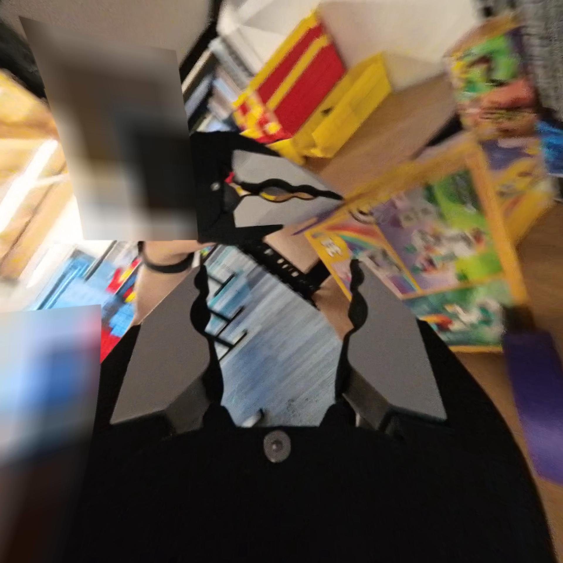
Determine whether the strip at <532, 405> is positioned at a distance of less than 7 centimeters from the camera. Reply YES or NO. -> NO
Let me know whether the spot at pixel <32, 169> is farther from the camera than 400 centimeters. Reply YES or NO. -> NO
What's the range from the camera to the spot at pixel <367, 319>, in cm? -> 8.9 centimeters
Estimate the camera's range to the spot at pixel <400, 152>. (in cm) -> 53.2 centimeters
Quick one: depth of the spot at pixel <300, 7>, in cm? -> 76.6 centimeters
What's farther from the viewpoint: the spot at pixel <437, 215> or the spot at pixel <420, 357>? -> The spot at pixel <437, 215>
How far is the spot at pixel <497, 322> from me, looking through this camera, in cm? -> 20.1 centimeters
